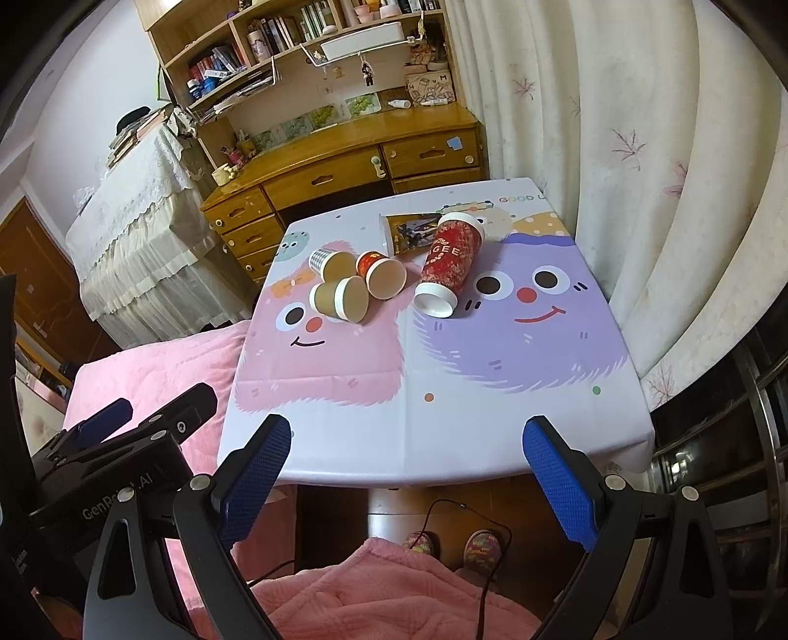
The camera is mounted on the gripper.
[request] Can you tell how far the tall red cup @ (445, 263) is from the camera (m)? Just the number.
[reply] 0.477
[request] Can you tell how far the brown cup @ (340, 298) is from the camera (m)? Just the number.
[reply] 0.495
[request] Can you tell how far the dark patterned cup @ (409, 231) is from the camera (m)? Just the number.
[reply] 0.559
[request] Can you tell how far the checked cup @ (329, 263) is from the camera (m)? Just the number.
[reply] 0.564
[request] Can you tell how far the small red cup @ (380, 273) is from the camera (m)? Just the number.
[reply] 0.523
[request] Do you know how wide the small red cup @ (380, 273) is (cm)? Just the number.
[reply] 7.0
